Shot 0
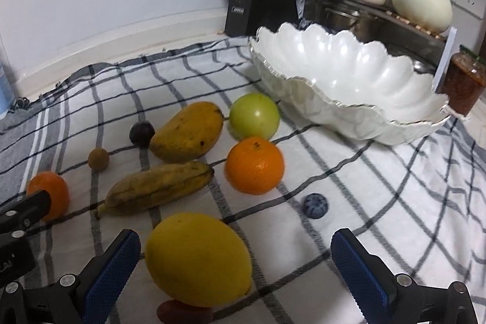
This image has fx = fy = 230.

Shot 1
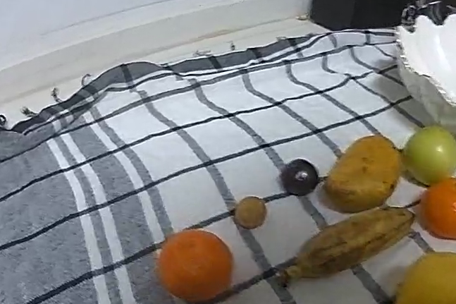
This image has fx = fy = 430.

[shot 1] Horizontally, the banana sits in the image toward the right.
